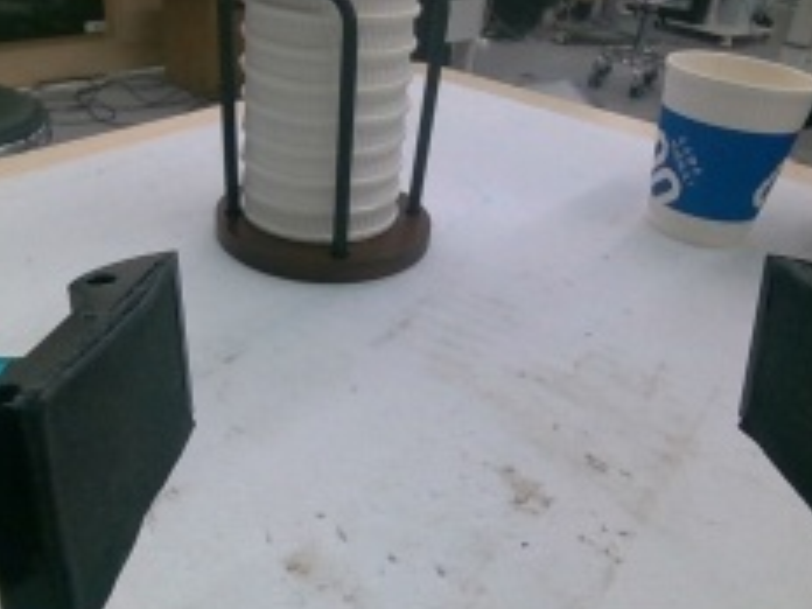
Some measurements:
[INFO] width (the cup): 6.3 cm.
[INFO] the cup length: 10.8 cm.
